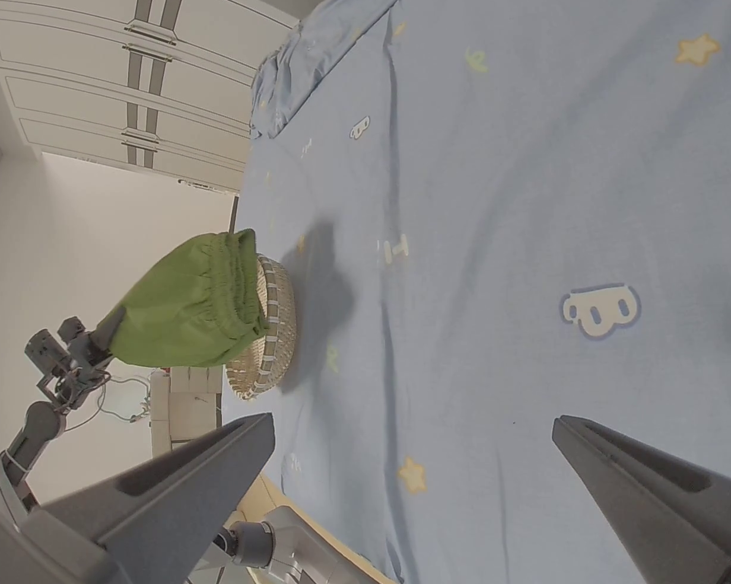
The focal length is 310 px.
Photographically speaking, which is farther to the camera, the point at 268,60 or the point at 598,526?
the point at 268,60

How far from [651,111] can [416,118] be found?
0.854 ft

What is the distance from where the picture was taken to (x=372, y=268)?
370mm

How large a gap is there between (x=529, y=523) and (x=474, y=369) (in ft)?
0.429

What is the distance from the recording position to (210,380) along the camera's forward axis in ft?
9.934

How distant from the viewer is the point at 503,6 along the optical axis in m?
0.236

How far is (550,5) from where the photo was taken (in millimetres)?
189

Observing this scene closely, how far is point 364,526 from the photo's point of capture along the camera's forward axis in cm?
33.3

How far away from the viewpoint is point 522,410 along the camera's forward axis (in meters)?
0.202

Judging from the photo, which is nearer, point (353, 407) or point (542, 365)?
point (542, 365)

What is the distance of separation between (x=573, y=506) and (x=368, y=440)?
231 millimetres

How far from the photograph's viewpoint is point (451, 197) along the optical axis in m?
0.281

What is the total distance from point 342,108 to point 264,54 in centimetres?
97.1

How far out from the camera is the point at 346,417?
0.385 m

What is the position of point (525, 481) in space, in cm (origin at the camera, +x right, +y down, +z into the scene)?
(11.4, 14.3, 18.9)

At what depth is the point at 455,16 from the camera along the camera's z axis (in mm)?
298

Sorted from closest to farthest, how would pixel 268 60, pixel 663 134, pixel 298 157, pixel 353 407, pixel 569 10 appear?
1. pixel 663 134
2. pixel 569 10
3. pixel 353 407
4. pixel 298 157
5. pixel 268 60

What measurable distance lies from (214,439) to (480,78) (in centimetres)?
35.5

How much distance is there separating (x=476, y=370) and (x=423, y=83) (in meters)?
0.343

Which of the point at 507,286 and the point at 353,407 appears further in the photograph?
the point at 353,407

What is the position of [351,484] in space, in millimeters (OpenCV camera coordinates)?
(-23, 246, 362)

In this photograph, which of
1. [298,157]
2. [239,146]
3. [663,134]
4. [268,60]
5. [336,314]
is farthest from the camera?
[239,146]

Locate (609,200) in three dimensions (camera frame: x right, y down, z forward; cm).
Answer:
(16.1, -6.0, 16.0)
